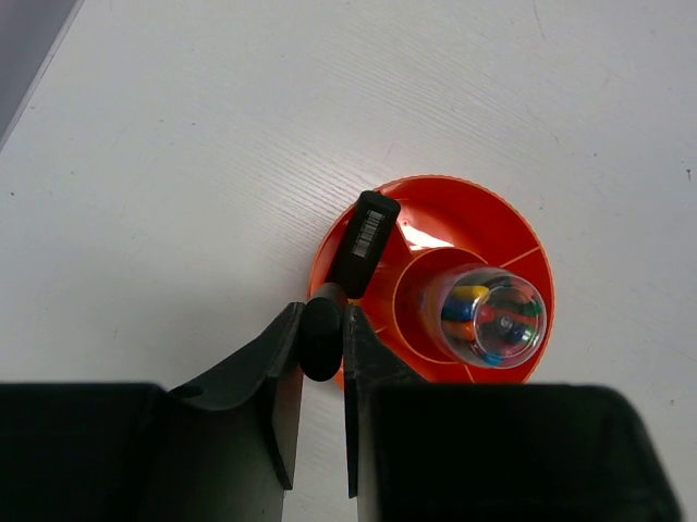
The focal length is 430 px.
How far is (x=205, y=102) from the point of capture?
333 millimetres

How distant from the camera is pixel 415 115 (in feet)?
1.142

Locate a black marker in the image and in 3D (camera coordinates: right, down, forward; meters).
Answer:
(362, 241), at (0.013, -0.014, 0.250)

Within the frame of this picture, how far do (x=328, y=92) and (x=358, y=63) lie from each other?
35mm

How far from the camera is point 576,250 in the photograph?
359mm

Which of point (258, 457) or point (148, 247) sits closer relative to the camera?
point (258, 457)

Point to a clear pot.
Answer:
(488, 315)

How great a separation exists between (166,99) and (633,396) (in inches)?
18.00

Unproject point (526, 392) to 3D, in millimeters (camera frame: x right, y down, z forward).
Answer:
(15, 10, 34)

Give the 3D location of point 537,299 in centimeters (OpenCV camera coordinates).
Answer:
(8.7, 1.5, 18.8)

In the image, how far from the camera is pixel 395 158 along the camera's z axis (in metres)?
0.346

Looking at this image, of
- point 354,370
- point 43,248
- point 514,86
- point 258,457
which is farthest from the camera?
point 514,86

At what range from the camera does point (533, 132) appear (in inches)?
14.06

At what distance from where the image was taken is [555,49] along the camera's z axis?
1.182 ft

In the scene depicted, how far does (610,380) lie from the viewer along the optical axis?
361 mm

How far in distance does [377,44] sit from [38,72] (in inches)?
10.38

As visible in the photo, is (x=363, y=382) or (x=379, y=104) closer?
(x=363, y=382)

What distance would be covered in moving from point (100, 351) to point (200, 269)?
0.321ft

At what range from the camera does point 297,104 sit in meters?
0.339

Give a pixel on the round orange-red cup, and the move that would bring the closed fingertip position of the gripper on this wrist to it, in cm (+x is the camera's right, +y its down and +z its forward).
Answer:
(512, 233), offset (11.4, -3.7, 12.0)
